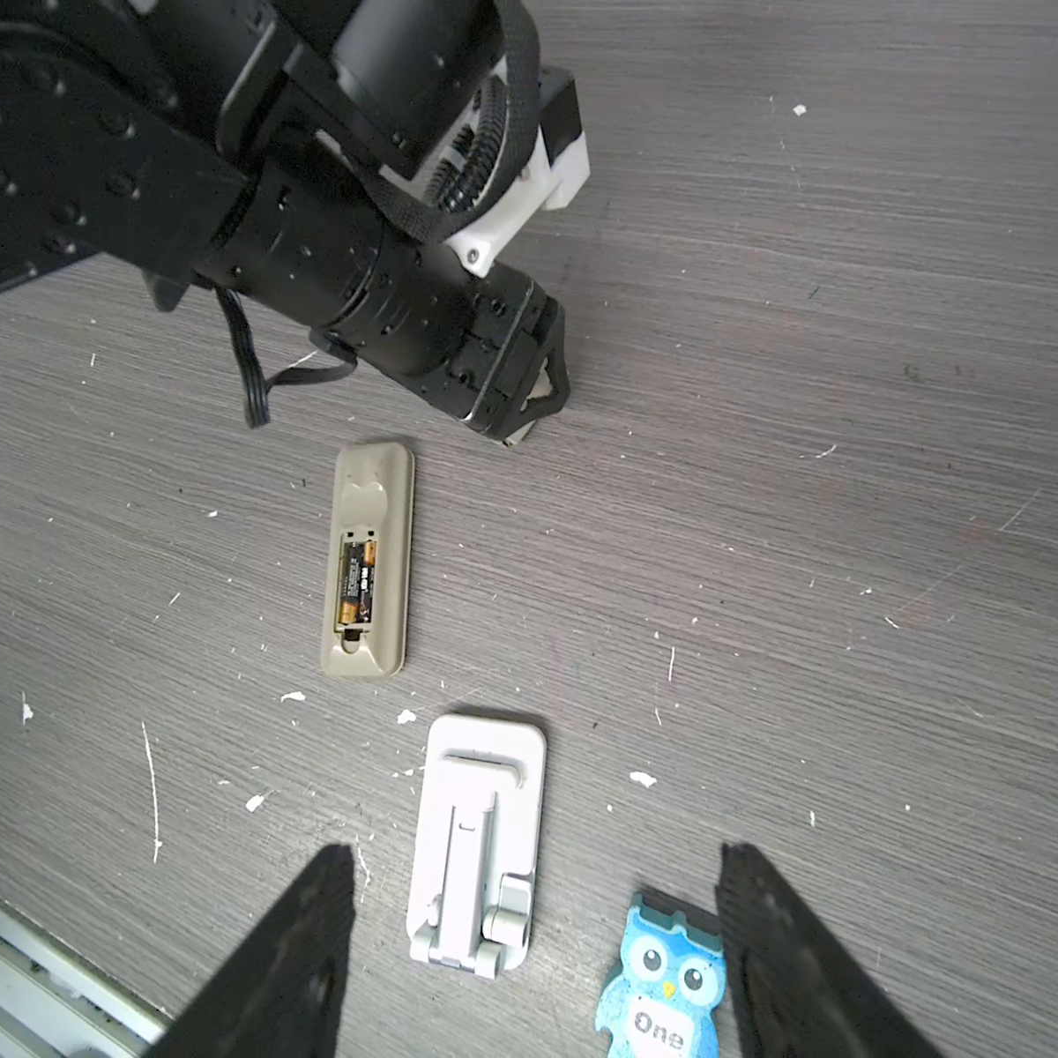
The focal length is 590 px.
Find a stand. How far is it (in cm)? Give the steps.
Location: (478, 805)
Edge pixels: (415, 839), (538, 852)
Span in pixels = √((538 − 415)² + (852 − 839)²) = 124 px
True span ≈ 6.7 cm
Depth = focal length × true span ÷ span in pixels = 590 × 6.7 ÷ 124 = 31.9 cm
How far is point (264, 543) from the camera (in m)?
0.393
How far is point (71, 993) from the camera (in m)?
0.357
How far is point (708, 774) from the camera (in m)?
0.301
